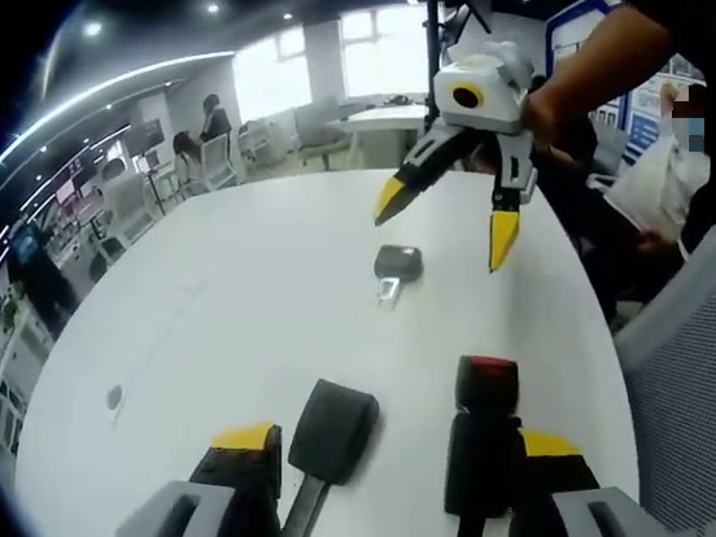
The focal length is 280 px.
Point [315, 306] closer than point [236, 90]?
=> yes
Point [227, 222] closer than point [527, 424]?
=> no
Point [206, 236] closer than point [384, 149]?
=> yes
